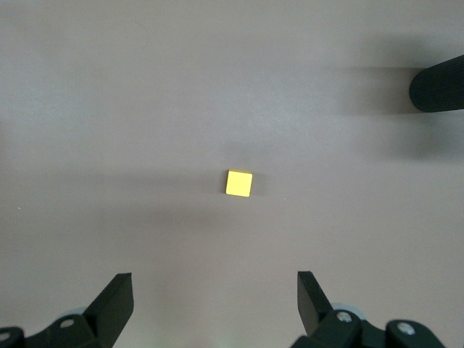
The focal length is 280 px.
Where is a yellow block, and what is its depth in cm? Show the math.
Pixel: (239, 183)
Endpoints: (237, 196), (240, 170)
Size in the image = √((240 − 237)² + (196 − 170)²) = 26 px
Physical size ≈ 5.3 cm
Depth = focal length × physical size ÷ size in the image = 280 × 5.3 ÷ 26 = 57.1 cm
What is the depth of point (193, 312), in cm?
67.9
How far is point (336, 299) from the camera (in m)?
0.672
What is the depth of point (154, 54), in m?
0.597
